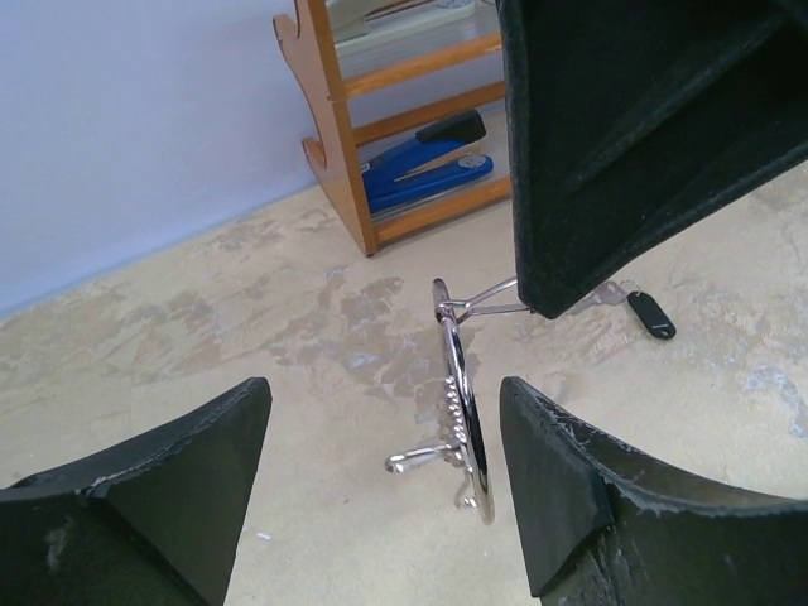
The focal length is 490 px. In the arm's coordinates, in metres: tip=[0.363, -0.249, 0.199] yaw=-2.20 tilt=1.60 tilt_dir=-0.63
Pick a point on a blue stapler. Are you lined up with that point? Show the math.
Blue stapler: at (394, 182)
Going straight down, the gripper lands at: (435, 570)
Offset right in the picture: about -0.022 m
Offset up in the picture: about 0.340 m
Picture right, in the arm's axes = (cos(yaw), sin(yaw)) = (cos(-2.20), sin(-2.20)) = (-0.589, -0.808)
Picture up, in the arm's axes = (-sin(yaw), cos(yaw)) = (0.808, -0.589)
Move = offset right * picture right + offset up * picture up = -0.022 * (-0.589, -0.808) + 0.340 * (0.808, -0.589) = (0.288, -0.182) m
Goal = tip + move = (0.363, -0.249) + (0.288, -0.182) = (0.651, -0.431) m
Length of the move = sqrt(0.288^2 + (-0.182)^2) = 0.341 m
Lined up (within 0.02 m)? 0.341 >= 0.02, so no
